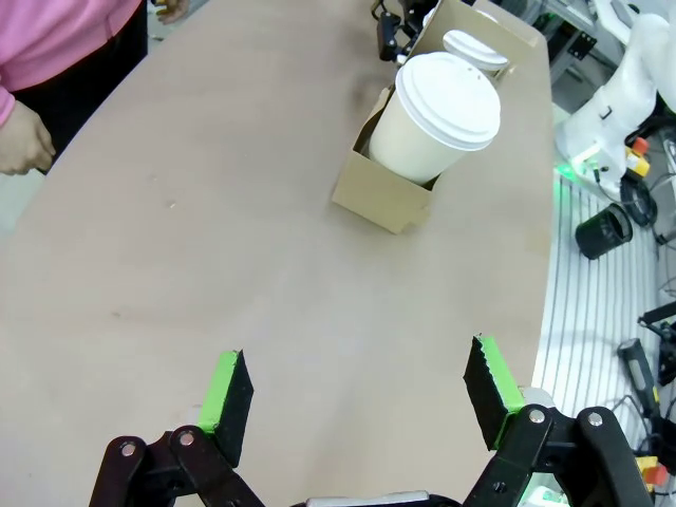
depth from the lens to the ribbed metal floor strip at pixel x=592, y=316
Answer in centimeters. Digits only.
62.0
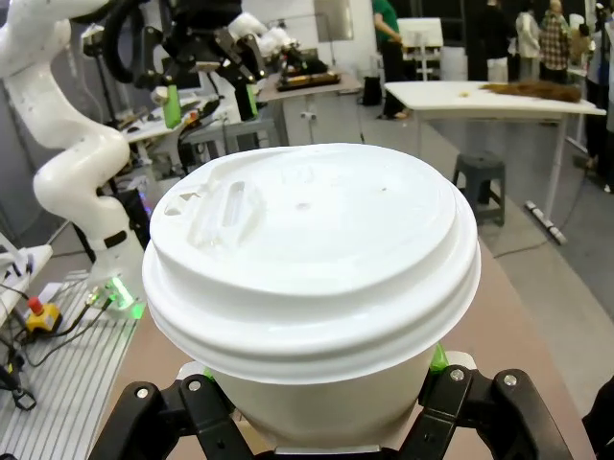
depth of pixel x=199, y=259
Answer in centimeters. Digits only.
7.1
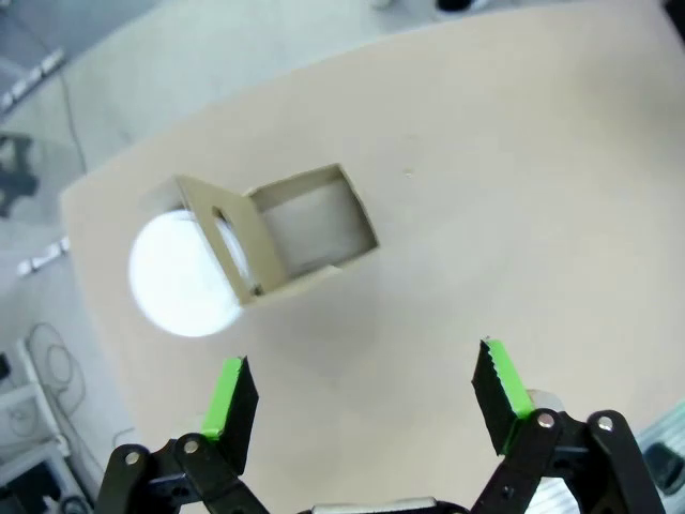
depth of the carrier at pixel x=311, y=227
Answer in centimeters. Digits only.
42.8
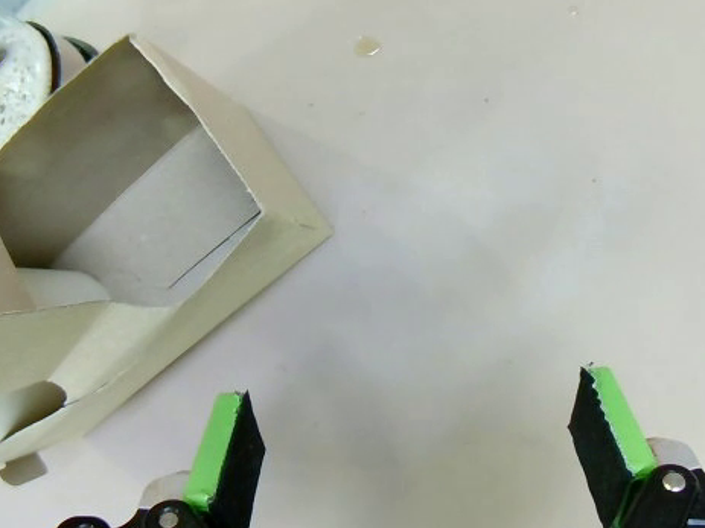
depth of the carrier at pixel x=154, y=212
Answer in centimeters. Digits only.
26.7
